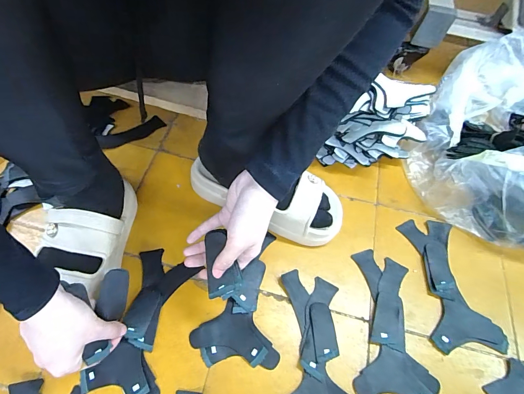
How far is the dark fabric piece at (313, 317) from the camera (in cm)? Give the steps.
Endpoints: (294, 269), (321, 378)
Actual size ~ 15.6 cm
Size in pixels = sqrt((321 - 294)**2 + (378 - 269)**2) = 112 px
Focal length ~ 310 px
Distance from the camera = focal length * actual size / size in pixels = 310 * 15.6 / 112 = 43.2 cm
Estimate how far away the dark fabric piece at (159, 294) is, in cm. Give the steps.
Endpoints: (181, 263), (132, 344)
Actual size ~ 13.3 cm
Size in pixels = sqrt((181 - 132)**2 + (344 - 263)**2) = 95 px
Distance from the camera = focal length * actual size / size in pixels = 310 * 13.3 / 95 = 43.4 cm
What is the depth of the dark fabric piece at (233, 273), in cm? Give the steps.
Endpoints: (220, 229), (226, 299)
Actual size ~ 8.4 cm
Size in pixels = sqrt((226 - 220)**2 + (299 - 229)**2) = 70 px
Distance from the camera = focal length * actual size / size in pixels = 310 * 8.4 / 70 = 37.2 cm
